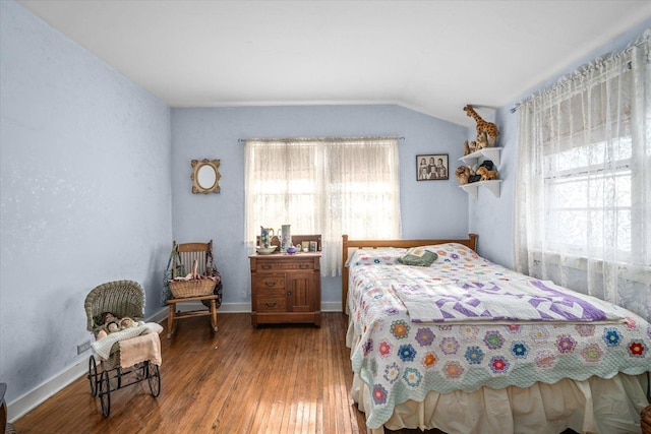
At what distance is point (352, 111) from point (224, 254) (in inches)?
96.4

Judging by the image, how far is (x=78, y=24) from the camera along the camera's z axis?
242 cm

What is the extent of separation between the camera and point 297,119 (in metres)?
4.20

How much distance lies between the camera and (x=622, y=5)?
6.19 ft

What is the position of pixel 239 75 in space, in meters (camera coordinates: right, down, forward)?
(-0.87, -1.43, 3.35)

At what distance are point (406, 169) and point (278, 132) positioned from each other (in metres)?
1.69

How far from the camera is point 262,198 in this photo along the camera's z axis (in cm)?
415

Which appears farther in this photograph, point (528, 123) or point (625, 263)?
point (528, 123)

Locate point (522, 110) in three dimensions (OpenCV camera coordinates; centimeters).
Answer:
(176, -95, 295)

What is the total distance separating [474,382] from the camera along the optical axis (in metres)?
1.74

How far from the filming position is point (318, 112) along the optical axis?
13.8ft

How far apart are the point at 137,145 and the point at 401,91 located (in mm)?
2974

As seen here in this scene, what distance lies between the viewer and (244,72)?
3.28 m

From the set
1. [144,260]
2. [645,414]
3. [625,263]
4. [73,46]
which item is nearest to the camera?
[645,414]

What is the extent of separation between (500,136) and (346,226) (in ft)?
6.41

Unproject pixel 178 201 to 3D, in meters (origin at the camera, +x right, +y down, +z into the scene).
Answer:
(-1.88, -0.20, 4.23)

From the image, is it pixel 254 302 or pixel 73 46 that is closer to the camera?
pixel 73 46

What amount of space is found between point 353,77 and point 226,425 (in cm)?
318

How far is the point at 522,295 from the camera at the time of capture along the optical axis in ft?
6.77

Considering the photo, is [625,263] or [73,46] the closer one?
[625,263]

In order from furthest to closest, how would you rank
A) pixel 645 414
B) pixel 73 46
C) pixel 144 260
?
1. pixel 144 260
2. pixel 73 46
3. pixel 645 414

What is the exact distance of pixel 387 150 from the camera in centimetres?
413

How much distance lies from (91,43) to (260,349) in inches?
118
